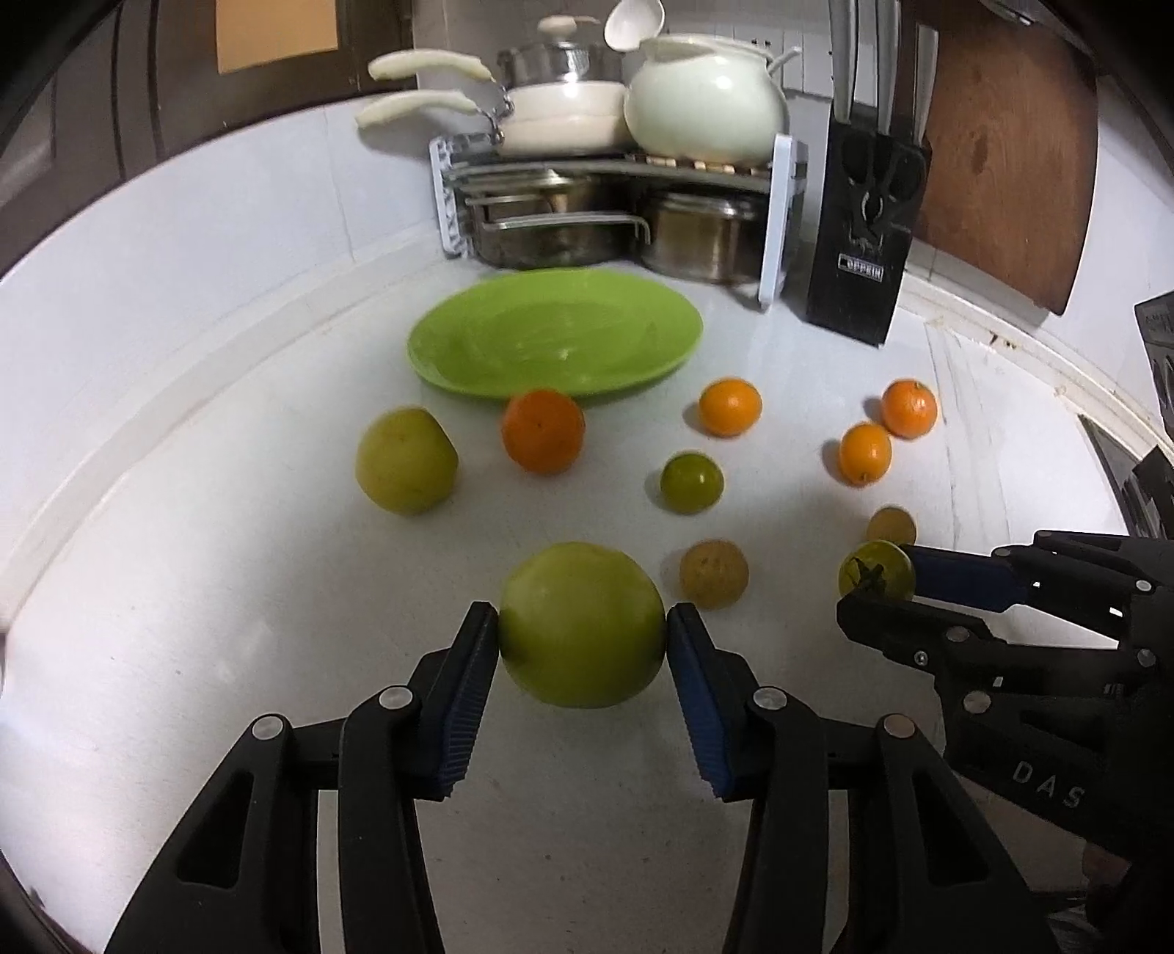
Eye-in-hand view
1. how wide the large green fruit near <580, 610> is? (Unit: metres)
Roughly 0.044 metres.
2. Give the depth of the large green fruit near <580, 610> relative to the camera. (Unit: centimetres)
Maybe 10.8 centimetres.
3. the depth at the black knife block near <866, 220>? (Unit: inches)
Its depth is about 10.6 inches.
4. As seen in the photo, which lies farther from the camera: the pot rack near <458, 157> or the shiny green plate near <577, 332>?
The pot rack is more distant.
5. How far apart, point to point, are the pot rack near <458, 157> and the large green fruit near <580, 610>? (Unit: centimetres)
They're about 55.9 centimetres apart.
